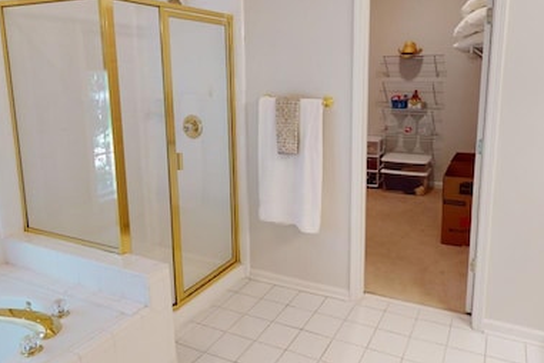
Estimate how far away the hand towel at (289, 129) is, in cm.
256.6
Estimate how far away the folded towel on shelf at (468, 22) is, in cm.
275.7
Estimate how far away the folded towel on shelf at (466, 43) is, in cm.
313.5
